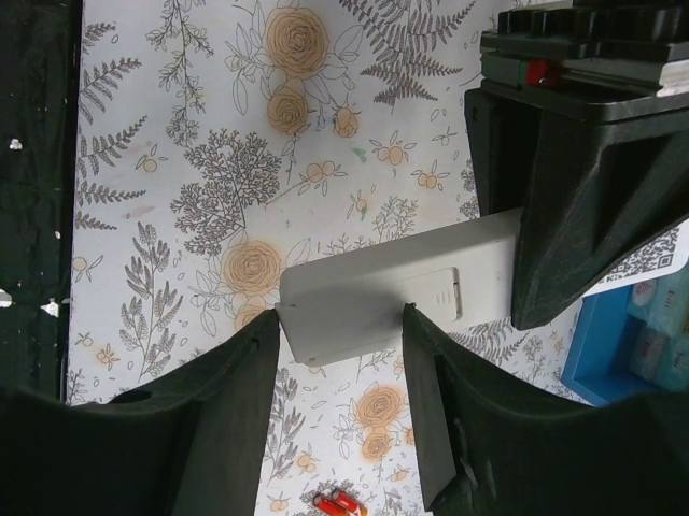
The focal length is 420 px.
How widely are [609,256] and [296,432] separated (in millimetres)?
281

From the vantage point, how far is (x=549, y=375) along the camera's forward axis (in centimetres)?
43.4

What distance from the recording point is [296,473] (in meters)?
0.357

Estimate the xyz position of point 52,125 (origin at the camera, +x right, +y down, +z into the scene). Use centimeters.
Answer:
(-16.0, -7.5, 22.8)

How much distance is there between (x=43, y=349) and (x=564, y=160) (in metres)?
0.299

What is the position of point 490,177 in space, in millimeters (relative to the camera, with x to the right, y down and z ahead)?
(53, -31, 153)

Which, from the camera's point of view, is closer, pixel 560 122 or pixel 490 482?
pixel 490 482

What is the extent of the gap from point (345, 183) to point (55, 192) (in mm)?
175

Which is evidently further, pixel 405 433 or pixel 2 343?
pixel 405 433

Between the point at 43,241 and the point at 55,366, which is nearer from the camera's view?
the point at 43,241

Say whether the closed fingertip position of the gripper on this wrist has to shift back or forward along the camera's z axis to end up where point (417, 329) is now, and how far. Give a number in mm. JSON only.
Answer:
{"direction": "back", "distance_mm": 27}

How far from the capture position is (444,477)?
8.6 cm

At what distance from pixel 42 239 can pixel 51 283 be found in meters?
0.027

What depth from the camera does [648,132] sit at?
0.098 meters

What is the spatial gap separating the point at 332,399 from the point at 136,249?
0.190m

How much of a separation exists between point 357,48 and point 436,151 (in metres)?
0.091

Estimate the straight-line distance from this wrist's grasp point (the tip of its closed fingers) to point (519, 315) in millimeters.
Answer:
63

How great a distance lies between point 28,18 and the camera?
0.212m

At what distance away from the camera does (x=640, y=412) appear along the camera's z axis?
0.113 ft

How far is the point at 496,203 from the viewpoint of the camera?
6.22 inches

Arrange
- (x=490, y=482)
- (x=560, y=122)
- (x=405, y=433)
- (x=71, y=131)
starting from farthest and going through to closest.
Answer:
(x=405, y=433) > (x=71, y=131) > (x=560, y=122) > (x=490, y=482)

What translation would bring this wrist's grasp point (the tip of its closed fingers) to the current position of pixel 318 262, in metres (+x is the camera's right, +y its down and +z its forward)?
(-0.008, -0.019, 0.001)

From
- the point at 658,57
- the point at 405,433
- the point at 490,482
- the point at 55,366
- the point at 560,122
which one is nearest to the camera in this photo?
the point at 490,482

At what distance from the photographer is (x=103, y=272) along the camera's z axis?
0.845ft

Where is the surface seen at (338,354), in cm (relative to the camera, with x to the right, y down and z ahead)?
(-0.2, 3.4, 15.5)

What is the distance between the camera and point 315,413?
0.345 metres

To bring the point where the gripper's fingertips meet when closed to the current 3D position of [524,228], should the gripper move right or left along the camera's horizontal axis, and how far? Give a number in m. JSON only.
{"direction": "right", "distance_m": 0.057}
